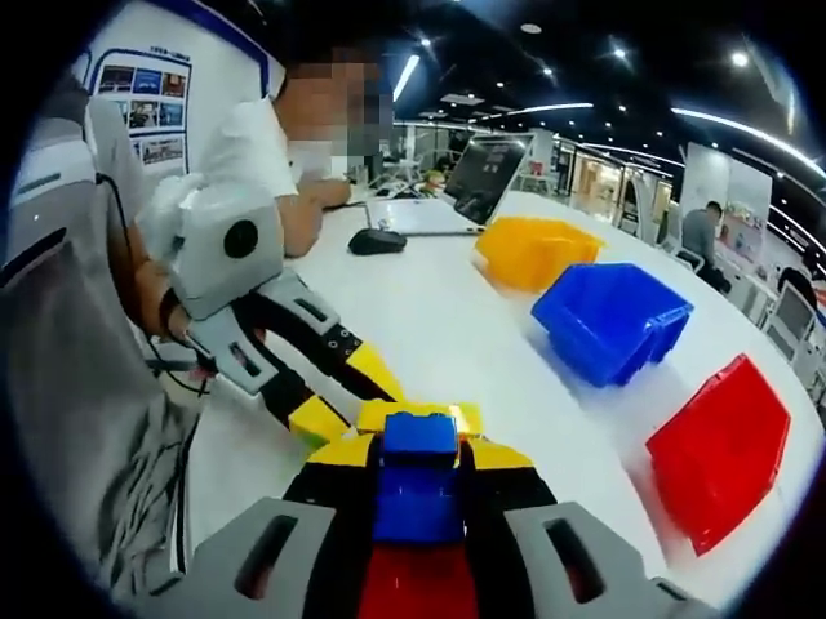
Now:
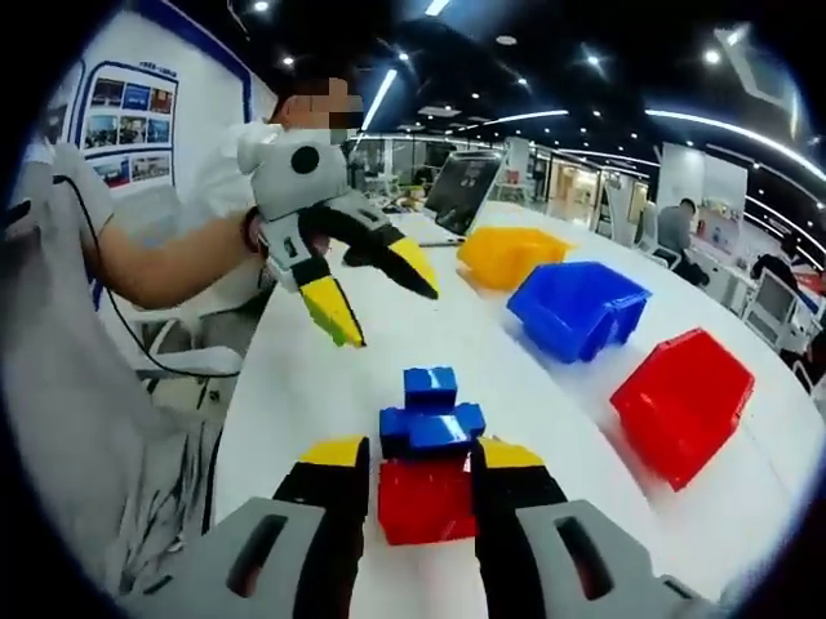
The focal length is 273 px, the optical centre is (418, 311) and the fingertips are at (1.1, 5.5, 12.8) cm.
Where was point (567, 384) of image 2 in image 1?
[596, 413]
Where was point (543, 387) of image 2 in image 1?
[569, 413]
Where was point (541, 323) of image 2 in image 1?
[570, 335]
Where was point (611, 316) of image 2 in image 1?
[655, 335]
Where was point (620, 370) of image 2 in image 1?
[655, 397]
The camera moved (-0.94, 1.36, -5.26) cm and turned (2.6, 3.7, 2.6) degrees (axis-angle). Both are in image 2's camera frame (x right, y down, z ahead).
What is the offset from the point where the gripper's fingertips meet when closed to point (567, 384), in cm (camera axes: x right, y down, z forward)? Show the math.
Match in image 1: (596, 413)
Lens distortion: too large to triangulate
Estimated depth ≈ 24.0 cm
Right of the camera ≈ 15.1 cm
Down from the camera ≈ 7.5 cm
Offset = (right, down, depth) - fingertips = (15.1, 7.5, 24.0) - (1.1, 5.5, 12.8) = (14.0, 2.0, 11.2) cm
If I closed now, would that point be between the fingertips? no
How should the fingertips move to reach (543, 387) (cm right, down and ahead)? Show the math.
Match in image 1: (569, 413)
Lens distortion: too large to triangulate
Estimated depth ≈ 23.9 cm
Right of the camera ≈ 12.2 cm
Down from the camera ≈ 7.5 cm
Offset = (right, down, depth) - fingertips = (12.2, 7.5, 23.9) - (1.1, 5.5, 12.8) = (11.1, 2.0, 11.1) cm
If I closed now, would that point be between the fingertips? no
